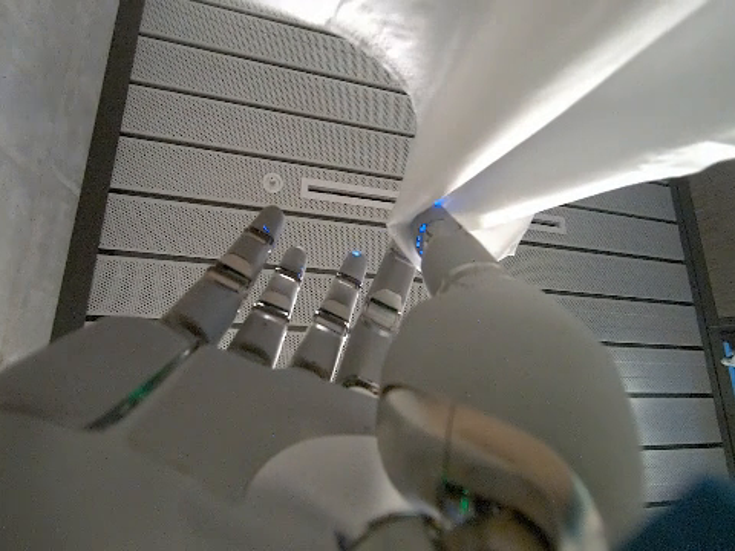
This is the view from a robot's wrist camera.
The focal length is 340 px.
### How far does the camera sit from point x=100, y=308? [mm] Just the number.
1006

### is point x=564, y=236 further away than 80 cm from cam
Yes.

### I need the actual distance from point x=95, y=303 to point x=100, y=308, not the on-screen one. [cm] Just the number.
1.9

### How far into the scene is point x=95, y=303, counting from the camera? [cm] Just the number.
100.5

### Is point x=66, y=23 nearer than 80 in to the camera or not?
Yes.

